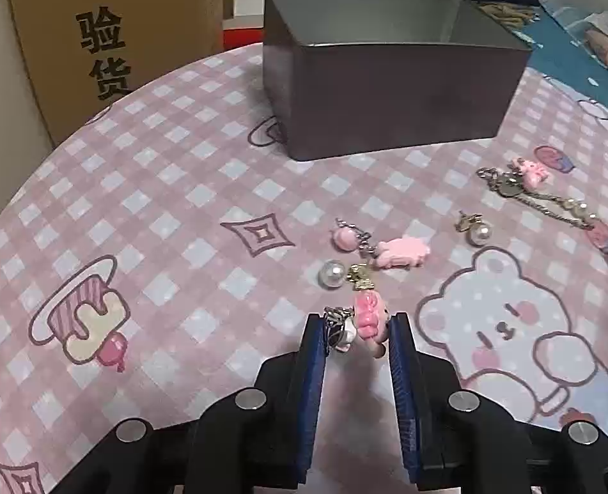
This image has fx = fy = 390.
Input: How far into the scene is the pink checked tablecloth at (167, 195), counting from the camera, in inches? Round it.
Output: It's 8 in away.
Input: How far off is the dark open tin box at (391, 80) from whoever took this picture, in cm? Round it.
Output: Estimated at 18 cm.
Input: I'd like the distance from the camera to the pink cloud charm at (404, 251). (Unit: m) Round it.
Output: Around 0.17 m.
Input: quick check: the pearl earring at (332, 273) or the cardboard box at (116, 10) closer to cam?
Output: Going with the pearl earring.
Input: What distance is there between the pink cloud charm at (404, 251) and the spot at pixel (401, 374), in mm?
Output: 89 mm or so.
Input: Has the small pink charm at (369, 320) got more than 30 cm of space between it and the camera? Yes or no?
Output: no
